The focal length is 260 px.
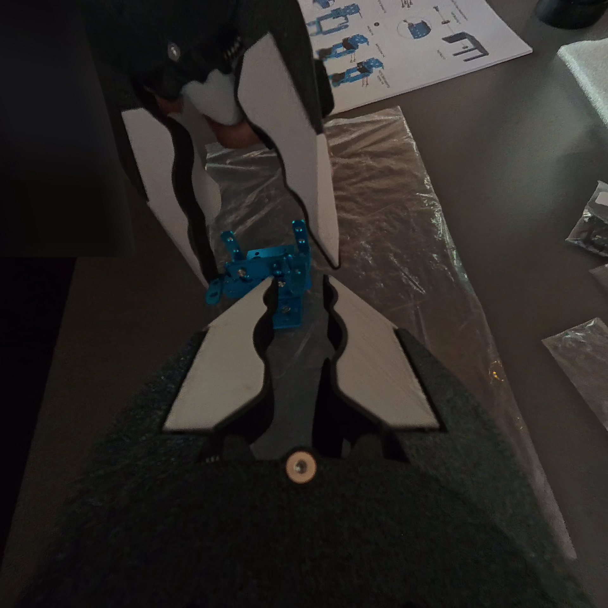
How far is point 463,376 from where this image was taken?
15.2 cm

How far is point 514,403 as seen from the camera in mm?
145

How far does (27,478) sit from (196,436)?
0.19 m

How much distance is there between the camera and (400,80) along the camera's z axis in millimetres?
236

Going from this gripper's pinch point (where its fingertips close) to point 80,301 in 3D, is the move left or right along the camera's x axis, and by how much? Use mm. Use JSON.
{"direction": "left", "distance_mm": 170}

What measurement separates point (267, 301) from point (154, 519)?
0.269 ft

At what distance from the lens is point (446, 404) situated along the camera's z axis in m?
0.07

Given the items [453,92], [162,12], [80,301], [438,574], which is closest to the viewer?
[438,574]

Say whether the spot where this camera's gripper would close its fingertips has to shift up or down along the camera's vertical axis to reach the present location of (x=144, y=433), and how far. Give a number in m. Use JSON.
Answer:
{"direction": "down", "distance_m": 0.046}

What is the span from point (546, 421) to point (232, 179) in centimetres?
27.1

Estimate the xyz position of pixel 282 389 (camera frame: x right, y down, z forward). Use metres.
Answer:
(-0.014, 0.054, 0.160)

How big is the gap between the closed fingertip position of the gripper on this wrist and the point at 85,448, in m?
0.17

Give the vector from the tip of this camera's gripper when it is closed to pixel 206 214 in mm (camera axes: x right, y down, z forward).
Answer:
(-64, -44, 18)

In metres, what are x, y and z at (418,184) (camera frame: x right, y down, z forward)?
(0.089, -0.093, 0.198)

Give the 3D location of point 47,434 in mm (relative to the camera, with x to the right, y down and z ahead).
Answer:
(-166, 85, 165)

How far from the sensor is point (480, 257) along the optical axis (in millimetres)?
175

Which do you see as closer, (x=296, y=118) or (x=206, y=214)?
(x=296, y=118)

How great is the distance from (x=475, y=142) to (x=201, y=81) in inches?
8.10

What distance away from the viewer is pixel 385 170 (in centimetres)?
20.6

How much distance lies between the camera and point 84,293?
197mm

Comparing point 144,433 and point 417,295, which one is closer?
point 144,433

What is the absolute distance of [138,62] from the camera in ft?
0.36

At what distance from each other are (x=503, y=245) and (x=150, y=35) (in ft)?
0.74

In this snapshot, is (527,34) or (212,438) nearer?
(212,438)

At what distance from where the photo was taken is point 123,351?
178 mm

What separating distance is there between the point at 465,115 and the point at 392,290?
17.4 cm

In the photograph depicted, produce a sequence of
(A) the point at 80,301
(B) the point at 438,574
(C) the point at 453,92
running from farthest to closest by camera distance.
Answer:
(C) the point at 453,92 → (A) the point at 80,301 → (B) the point at 438,574
